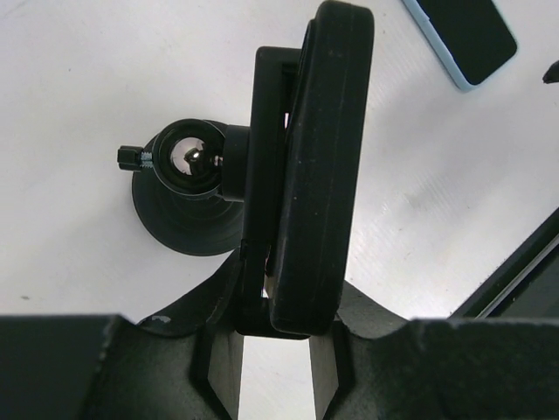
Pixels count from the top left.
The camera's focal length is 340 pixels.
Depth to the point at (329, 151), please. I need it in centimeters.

7.4 centimeters.

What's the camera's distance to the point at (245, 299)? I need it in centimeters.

10.0 centimeters.

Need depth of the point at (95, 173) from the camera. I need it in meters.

0.266 meters.

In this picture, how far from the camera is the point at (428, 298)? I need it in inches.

13.2 inches.

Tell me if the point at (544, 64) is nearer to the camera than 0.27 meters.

No.

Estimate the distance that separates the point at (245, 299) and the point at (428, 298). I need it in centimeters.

28.7 centimeters.

